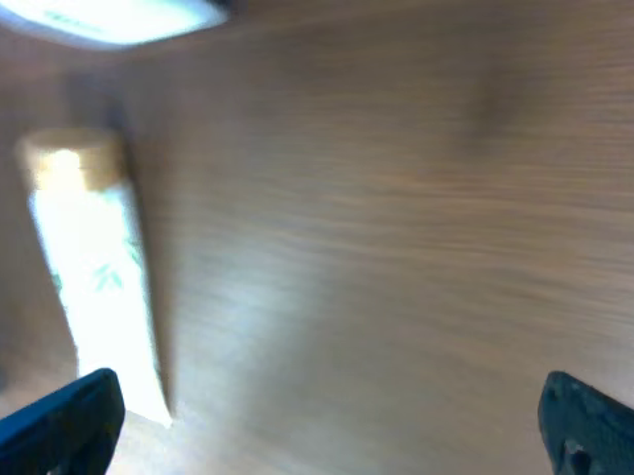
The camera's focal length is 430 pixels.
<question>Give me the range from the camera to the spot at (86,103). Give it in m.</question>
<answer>0.274</answer>
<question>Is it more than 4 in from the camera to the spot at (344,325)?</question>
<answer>yes</answer>
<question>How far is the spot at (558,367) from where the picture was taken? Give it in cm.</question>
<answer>15.7</answer>
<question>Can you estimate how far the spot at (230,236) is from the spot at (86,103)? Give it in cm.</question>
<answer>13.6</answer>
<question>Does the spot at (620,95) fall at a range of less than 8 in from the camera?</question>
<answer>yes</answer>
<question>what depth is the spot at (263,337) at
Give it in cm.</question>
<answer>24.4</answer>
